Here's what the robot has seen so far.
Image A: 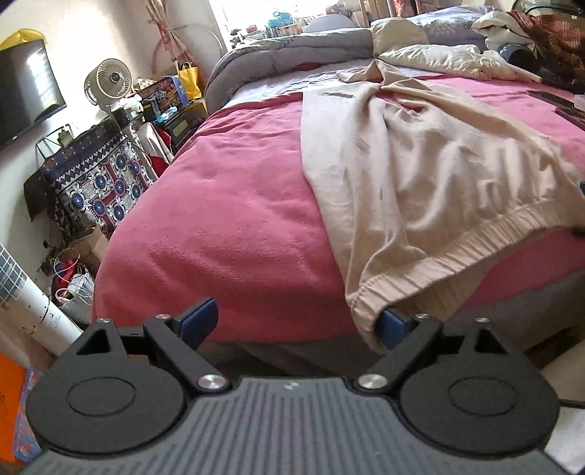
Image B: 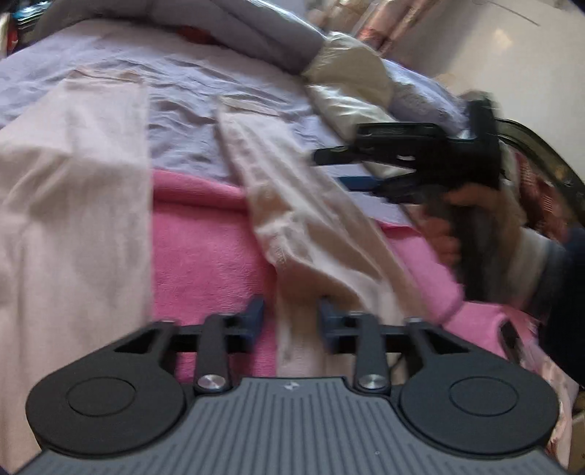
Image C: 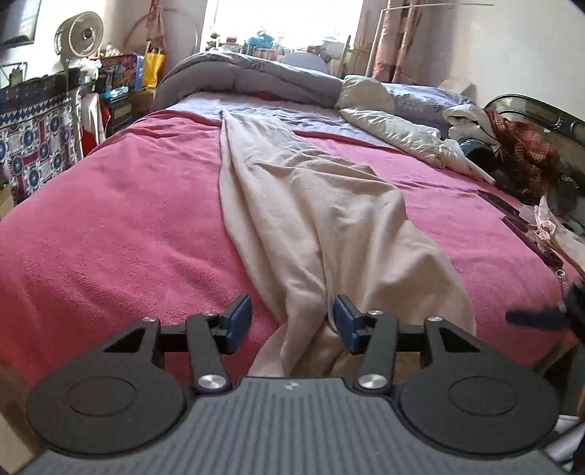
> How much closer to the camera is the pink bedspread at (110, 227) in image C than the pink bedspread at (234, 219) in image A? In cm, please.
5.0 cm
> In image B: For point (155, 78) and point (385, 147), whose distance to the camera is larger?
point (155, 78)
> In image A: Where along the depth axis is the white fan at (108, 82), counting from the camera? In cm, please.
96.0 cm
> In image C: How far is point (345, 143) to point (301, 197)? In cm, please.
42.8 cm
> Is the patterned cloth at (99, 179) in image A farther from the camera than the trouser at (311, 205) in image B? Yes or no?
yes
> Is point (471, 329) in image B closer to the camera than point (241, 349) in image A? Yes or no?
no
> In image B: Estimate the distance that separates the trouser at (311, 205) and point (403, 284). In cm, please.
10.2 cm
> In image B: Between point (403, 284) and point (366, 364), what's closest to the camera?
point (366, 364)
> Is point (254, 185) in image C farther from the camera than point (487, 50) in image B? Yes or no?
no
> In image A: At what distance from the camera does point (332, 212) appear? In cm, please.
20.9 cm
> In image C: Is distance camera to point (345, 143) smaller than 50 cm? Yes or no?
no
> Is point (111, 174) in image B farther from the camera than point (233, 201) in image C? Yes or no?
no
